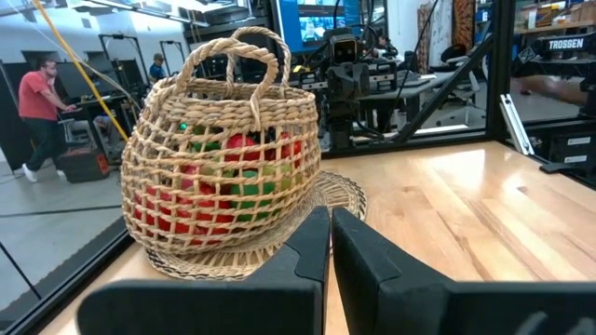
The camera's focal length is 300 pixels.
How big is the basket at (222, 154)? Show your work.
Real size ≈ 26.4 cm
Edges: (124, 150), (316, 139)
Size in pixels = sqrt((316 - 124)^2 + (150 - 139)^2) = 192 px
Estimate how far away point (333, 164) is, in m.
0.713
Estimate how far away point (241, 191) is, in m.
0.368
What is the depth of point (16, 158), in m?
4.197
